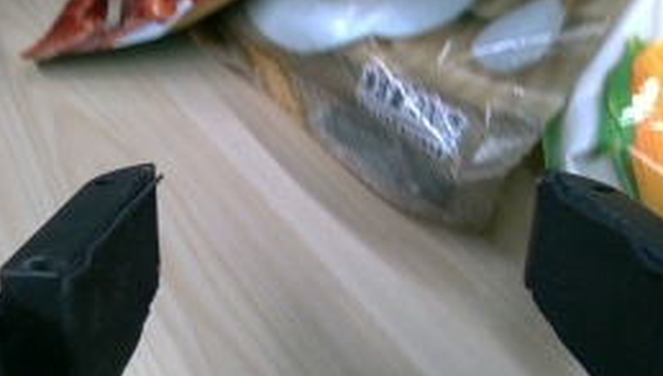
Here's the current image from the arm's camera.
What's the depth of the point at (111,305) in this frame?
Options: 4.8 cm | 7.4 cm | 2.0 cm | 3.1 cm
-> 7.4 cm
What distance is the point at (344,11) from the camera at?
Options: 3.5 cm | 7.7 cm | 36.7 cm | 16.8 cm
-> 16.8 cm
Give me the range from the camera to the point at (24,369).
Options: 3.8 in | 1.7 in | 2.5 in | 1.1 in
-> 2.5 in
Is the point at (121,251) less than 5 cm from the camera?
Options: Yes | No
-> No
